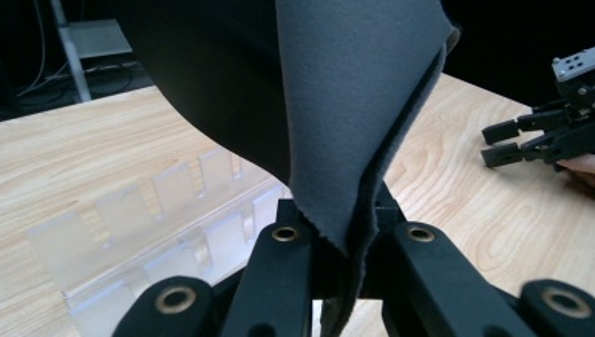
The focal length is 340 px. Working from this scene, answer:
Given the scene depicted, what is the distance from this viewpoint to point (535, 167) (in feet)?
1.512

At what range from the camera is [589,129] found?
358 millimetres

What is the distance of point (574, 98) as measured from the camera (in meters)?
0.358

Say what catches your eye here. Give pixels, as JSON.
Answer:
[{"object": "cloth", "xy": [359, 93]}]

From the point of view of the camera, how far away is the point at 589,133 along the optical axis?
1.178ft
